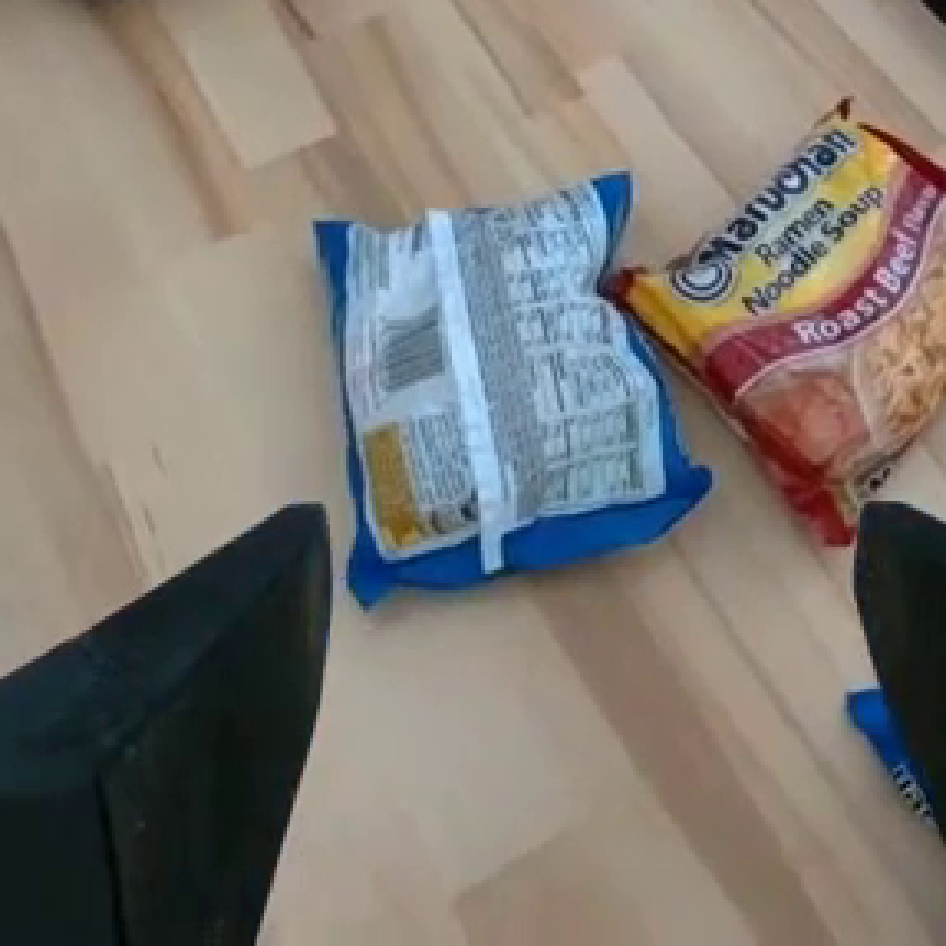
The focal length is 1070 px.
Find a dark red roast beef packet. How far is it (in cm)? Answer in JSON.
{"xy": [861, 301], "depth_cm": 35.8}
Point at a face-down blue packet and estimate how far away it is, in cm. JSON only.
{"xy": [499, 387], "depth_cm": 33.3}
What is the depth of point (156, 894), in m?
0.065
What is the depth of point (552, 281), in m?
0.347
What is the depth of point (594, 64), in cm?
44.9
